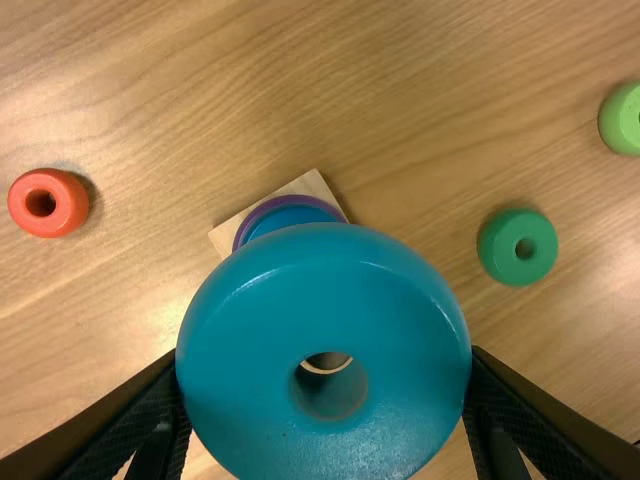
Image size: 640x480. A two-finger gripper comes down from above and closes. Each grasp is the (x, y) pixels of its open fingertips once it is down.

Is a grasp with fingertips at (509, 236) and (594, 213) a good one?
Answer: No

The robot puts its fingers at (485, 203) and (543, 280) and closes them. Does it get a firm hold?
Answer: Yes

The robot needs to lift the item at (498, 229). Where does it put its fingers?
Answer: [[499, 295], [523, 196]]

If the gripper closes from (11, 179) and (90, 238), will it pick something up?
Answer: Yes

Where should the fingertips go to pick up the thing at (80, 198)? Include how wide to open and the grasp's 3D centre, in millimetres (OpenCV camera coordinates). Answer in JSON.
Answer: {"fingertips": [[51, 153], [61, 253]], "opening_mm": 65, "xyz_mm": [-173, -22, 251]}

